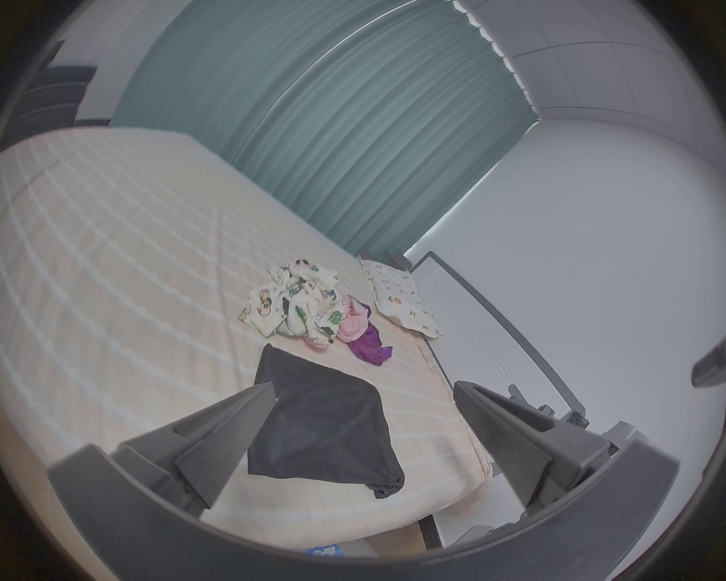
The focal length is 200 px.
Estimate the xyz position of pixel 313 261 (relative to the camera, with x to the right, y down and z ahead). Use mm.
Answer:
(-219, -132, 866)

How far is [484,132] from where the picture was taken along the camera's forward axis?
132.1 centimetres

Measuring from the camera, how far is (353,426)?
1.163ft

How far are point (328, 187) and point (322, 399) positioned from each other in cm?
153.8

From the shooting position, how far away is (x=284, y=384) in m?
0.321

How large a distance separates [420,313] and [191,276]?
1054 mm

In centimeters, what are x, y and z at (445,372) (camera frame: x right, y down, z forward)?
(44.3, 43.4, 95.5)

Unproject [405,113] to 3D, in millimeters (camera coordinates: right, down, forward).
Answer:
(341, -1399, 1199)

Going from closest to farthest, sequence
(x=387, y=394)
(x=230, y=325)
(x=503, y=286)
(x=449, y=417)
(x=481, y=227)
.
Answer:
(x=230, y=325) < (x=387, y=394) < (x=449, y=417) < (x=503, y=286) < (x=481, y=227)

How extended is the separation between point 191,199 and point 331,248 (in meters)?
0.838

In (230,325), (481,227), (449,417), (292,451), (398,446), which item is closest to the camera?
(292,451)

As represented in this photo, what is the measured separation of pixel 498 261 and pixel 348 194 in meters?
1.230

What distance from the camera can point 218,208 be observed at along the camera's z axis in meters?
0.568

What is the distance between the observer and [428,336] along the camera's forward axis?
1.156m

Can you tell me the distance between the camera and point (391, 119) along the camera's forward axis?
1.220 metres

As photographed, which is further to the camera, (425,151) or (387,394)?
(425,151)

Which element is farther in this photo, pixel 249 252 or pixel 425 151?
pixel 425 151

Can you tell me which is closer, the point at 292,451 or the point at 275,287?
the point at 292,451

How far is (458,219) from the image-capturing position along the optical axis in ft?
5.072

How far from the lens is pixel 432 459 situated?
0.434m

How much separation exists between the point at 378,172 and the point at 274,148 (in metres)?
0.845

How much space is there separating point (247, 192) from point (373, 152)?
3.359ft

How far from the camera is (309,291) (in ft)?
1.686
